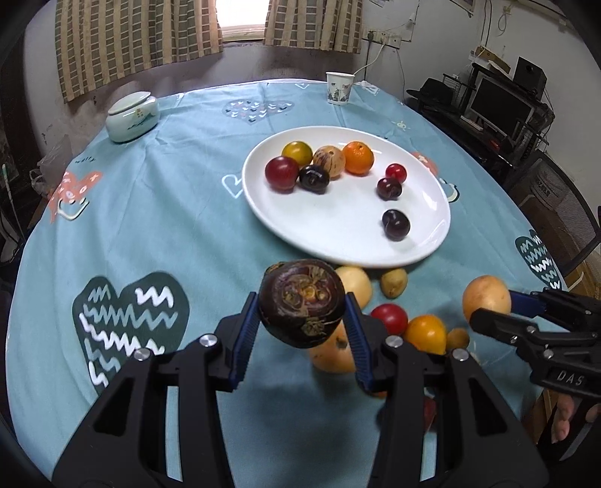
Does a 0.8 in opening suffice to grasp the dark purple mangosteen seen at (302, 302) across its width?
No
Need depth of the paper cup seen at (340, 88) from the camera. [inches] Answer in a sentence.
I'd say 18.7 in.
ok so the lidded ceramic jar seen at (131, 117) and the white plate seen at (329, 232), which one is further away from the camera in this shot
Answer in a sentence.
The lidded ceramic jar lies farther out.
